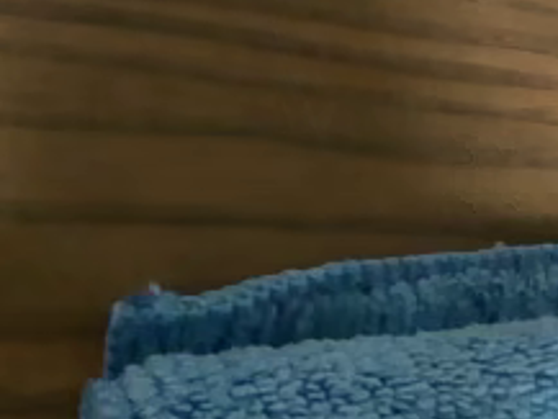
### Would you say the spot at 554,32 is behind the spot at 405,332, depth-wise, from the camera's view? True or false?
True

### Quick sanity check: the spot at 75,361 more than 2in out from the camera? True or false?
True

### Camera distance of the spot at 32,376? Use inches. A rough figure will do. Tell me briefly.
About 4in.

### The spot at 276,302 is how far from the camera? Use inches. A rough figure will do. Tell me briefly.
The depth is 5in.

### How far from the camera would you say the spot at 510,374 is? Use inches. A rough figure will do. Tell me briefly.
I'd say 4in.

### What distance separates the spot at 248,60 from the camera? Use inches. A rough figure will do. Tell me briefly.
Its depth is about 5in.

